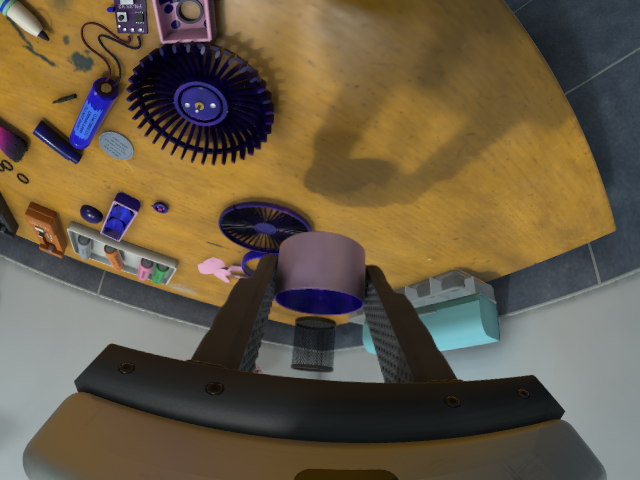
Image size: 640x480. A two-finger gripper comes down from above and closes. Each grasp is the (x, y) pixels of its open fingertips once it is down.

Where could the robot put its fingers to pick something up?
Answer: [[76, 89], [121, 120]]

